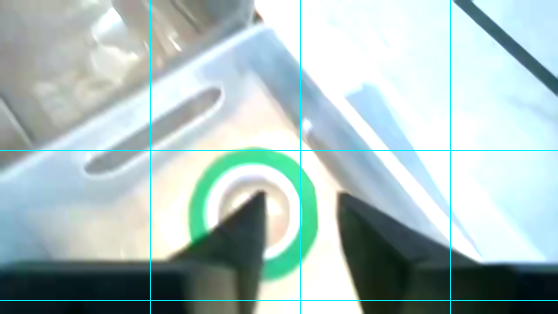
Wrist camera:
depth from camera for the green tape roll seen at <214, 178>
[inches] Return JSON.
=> {"answer_in": 5.2}
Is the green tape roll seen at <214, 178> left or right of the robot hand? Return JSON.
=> {"answer": "left"}
